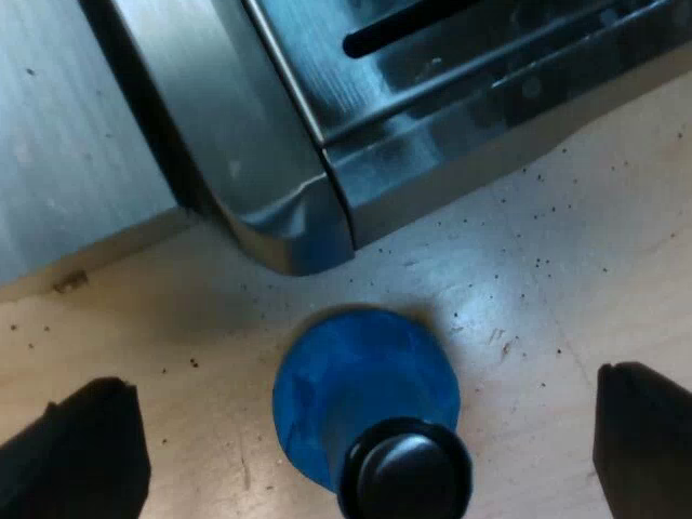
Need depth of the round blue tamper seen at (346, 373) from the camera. 15.7 cm
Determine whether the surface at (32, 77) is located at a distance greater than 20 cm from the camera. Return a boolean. false
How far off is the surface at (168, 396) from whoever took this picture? 17.8 cm
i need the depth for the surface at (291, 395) 16.8 cm
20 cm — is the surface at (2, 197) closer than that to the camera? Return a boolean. true
